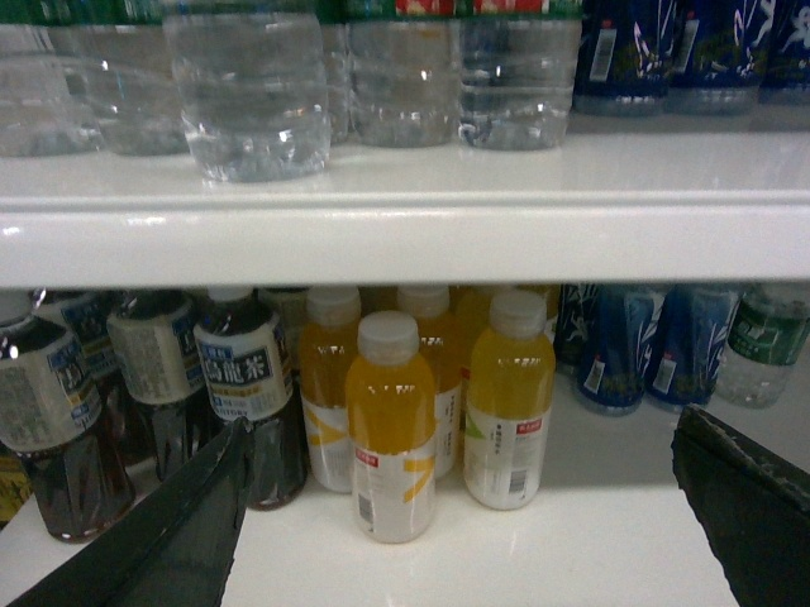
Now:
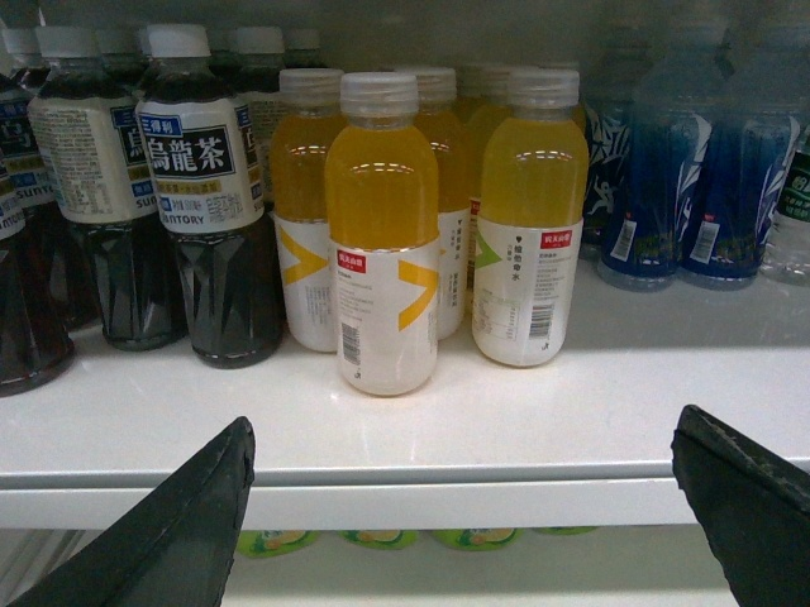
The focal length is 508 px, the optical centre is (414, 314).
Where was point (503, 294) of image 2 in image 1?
[487, 461]
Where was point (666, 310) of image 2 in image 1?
[629, 439]
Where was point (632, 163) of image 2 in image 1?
[601, 312]
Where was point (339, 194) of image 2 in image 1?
[357, 409]
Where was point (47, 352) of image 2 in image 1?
[115, 497]
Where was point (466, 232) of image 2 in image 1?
[458, 405]
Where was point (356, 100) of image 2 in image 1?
[370, 351]
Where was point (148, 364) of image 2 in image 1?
hidden
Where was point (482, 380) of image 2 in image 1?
[470, 524]
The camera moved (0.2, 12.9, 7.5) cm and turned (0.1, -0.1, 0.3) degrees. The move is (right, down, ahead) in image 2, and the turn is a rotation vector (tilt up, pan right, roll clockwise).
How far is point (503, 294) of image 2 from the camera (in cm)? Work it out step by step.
Match in image 1: (487, 461)
Lens distortion: small
With the camera's turn undone = (487, 461) rotated by (-0.1, 0.1, -0.3) degrees = (489, 462)
Shift in y = 462 - 294 = 168 px
Pixels from centre = 462 - 314 = 148 px
Depth = (focal length × move down - pixels from centre × move ahead) / shift = (508 × 12.9 - 148 × 7.5) / 168 = (6553.2 - 1110) / 168 = 5443.2 / 168 = 32.4 cm
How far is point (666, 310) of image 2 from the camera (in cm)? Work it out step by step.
Match in image 1: (629, 439)
Lens distortion: small
With the camera's turn undone = (629, 439) rotated by (-0.1, 0.1, -0.3) degrees = (631, 439)
Shift in y = 439 - 310 = 129 px
Pixels from centre = 439 - 314 = 125 px
Depth = (focal length × move down - pixels from centre × move ahead) / shift = (508 × 12.9 - 125 × 7.5) / 129 = (6553.2 - 937.5) / 129 = 5615.7 / 129 = 43.5 cm
